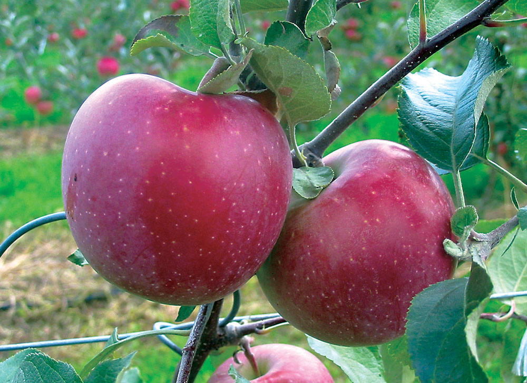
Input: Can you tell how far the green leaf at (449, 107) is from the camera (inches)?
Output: Approximately 12.5 in
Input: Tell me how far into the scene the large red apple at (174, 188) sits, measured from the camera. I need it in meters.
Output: Approximately 0.262 m
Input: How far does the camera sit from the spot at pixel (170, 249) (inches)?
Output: Approximately 10.6 in
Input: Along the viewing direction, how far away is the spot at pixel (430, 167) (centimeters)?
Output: Approximately 31.3 cm
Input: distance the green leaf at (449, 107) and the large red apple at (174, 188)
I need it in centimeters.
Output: Approximately 12.1 cm
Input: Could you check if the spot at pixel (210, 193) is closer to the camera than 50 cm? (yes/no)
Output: Yes
